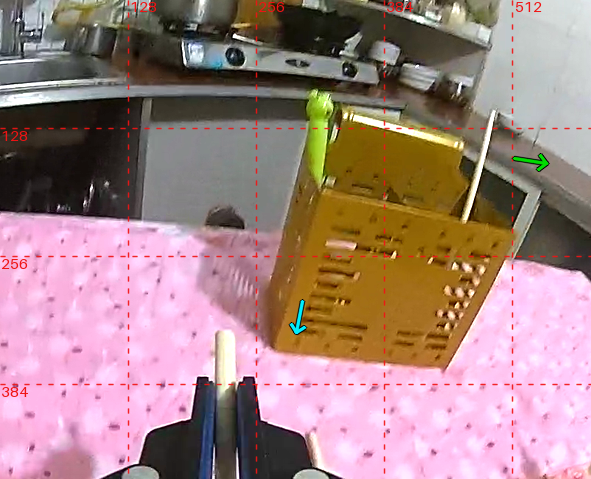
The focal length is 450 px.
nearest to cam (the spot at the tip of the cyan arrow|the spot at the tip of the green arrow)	the spot at the tip of the cyan arrow
